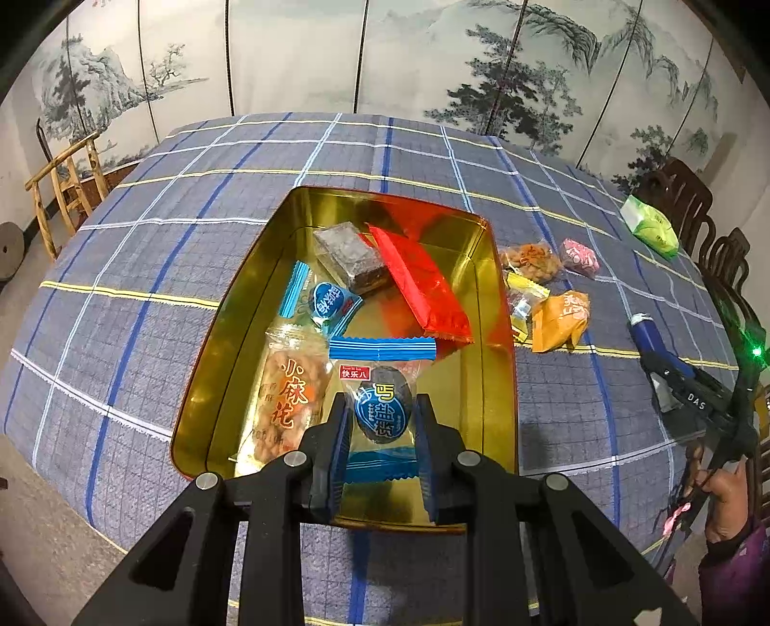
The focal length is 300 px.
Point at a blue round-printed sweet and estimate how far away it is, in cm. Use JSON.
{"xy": [383, 398], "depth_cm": 10.7}
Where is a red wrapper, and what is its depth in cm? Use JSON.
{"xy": [421, 281], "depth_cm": 20.6}
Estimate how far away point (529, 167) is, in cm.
44.9
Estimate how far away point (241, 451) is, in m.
0.144
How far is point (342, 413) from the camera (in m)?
0.097
